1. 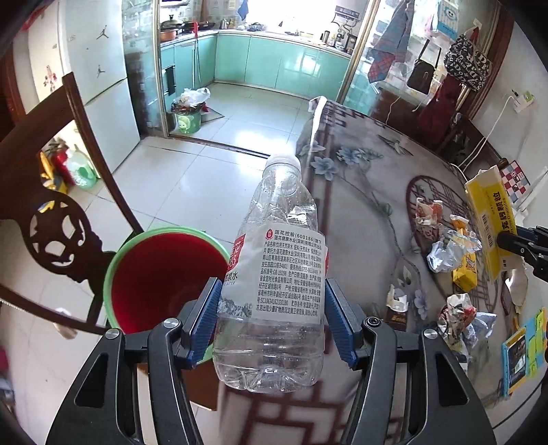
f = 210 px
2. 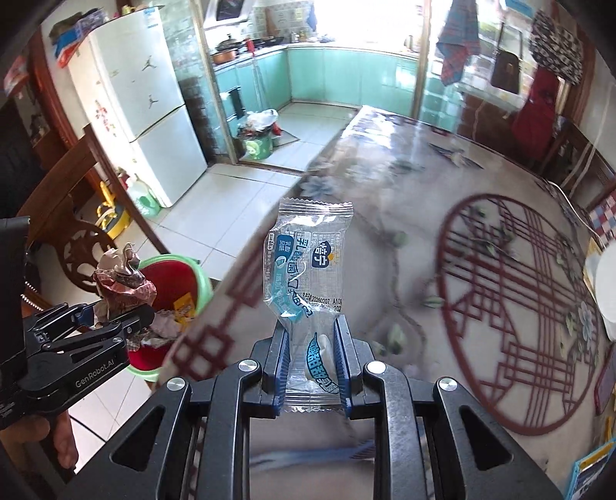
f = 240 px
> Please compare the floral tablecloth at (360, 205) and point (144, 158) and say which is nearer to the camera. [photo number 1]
The nearer one is the floral tablecloth at (360, 205).
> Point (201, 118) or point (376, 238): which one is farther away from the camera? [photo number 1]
Point (201, 118), I'd say.
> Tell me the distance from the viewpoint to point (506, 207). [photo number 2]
Roughly 13.1 in.
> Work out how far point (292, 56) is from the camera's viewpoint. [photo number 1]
73.5 in.
